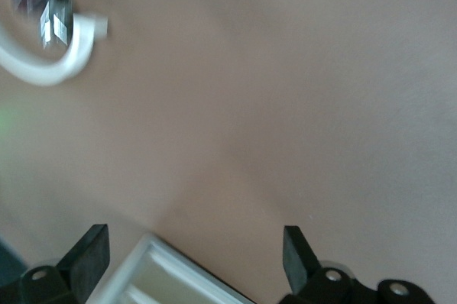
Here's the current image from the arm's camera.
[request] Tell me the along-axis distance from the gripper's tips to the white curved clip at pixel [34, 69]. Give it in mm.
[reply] Around 206 millimeters
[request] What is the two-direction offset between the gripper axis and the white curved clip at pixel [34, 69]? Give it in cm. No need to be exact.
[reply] 21 centimeters left and 12 centimeters up
